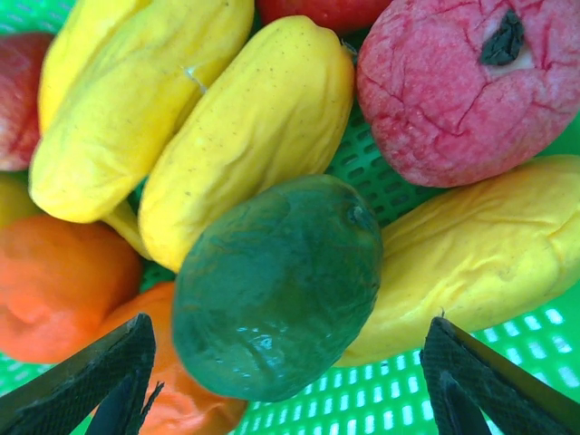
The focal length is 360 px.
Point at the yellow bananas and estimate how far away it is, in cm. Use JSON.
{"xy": [246, 127], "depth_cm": 11.8}
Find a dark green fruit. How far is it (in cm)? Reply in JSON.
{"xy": [276, 285], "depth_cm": 9.2}
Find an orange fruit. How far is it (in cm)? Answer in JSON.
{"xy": [54, 282], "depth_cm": 15.2}
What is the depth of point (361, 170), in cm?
15.8
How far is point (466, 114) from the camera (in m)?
0.091
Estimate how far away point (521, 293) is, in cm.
11.1
